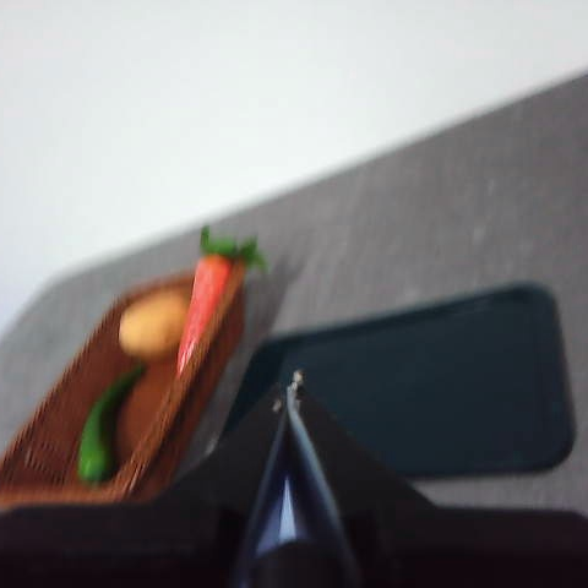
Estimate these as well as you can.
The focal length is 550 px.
- Relative to the pepper @ <104, 429>, does the gripper go away from or toward it when sliding slightly right in the camera's view?
= away from
- If you covered the left half of this photo with your hand, would most of the pepper @ <104, 429> still be visible?
= no
- If the dark tray @ <437, 392> were pushed directly toward the centre of the photo, which way would it move in the image, right or left?
= left
- Trimming one side off the image so that the dark tray @ <437, 392> stays in, which side goes, the right or left?
= left
